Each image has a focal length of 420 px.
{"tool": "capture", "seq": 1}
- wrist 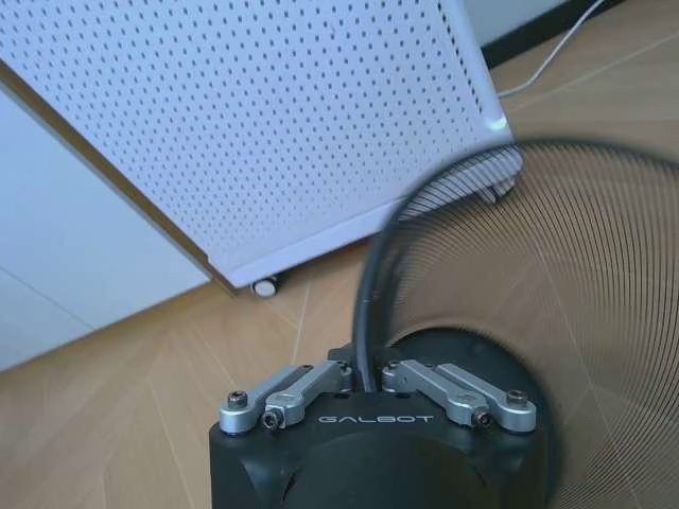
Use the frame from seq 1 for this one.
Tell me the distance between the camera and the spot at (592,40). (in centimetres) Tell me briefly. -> The spot at (592,40) sits about 82.9 cm away.
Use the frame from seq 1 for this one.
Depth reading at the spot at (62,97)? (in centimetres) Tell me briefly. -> The spot at (62,97) sits about 55.9 cm away.
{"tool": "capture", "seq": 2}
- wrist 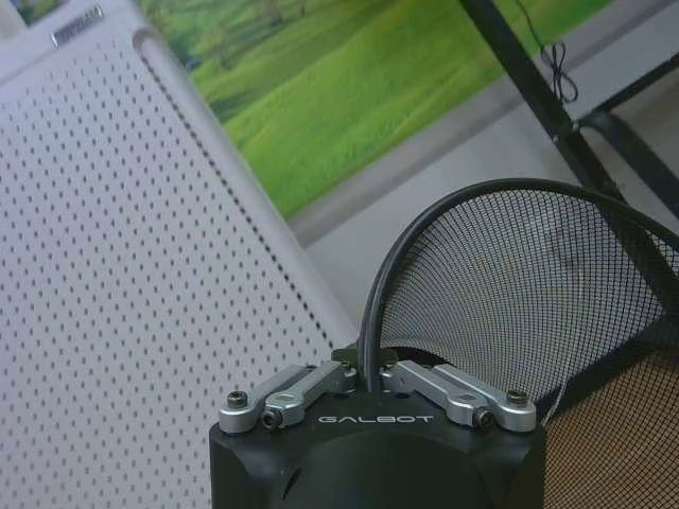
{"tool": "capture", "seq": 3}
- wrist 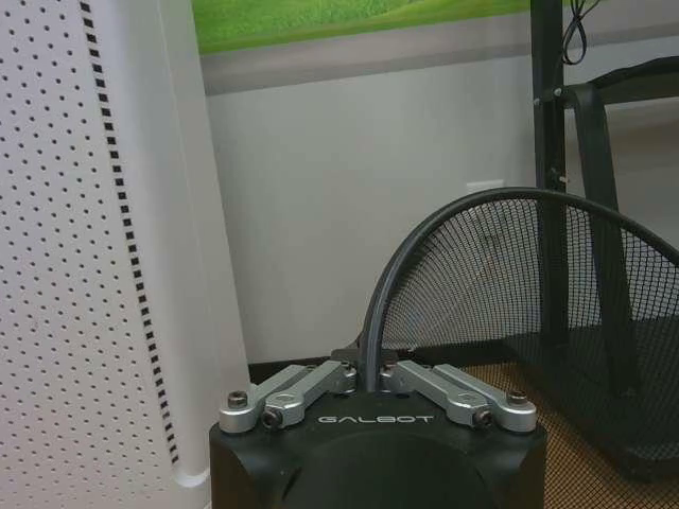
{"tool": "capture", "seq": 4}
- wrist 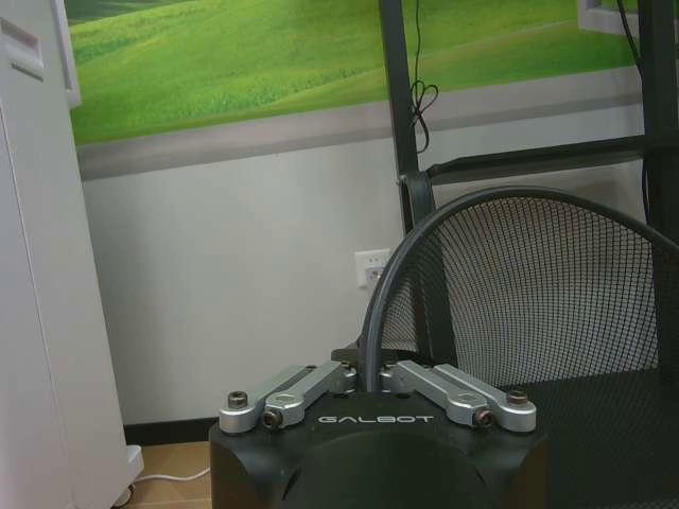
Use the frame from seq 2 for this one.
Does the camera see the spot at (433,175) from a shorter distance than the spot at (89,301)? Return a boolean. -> False
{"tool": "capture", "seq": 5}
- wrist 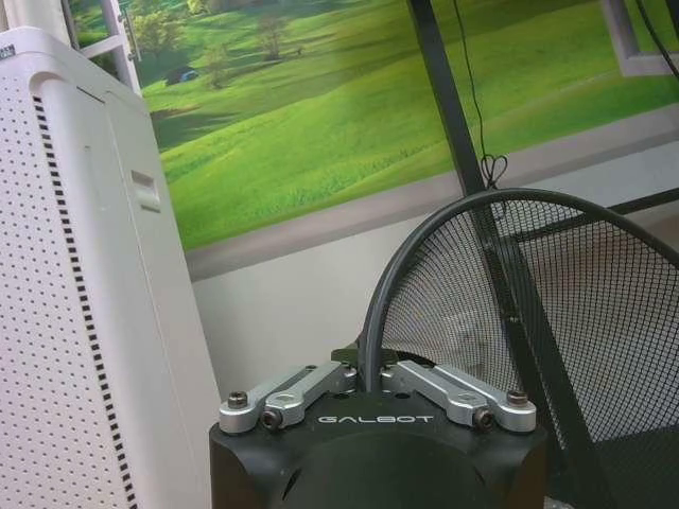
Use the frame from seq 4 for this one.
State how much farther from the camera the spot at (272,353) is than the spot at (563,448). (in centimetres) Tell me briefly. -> Approximately 34.3 cm.
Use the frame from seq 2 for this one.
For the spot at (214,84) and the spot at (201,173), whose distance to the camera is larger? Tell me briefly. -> Probably the spot at (214,84).
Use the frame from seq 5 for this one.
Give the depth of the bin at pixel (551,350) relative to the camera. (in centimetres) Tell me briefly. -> Roughly 71.4 cm.
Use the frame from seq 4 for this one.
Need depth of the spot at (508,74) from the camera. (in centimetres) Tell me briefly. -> Looks like 94.3 cm.
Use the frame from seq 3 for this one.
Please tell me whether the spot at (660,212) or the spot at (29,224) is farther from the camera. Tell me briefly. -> My answer is the spot at (660,212).
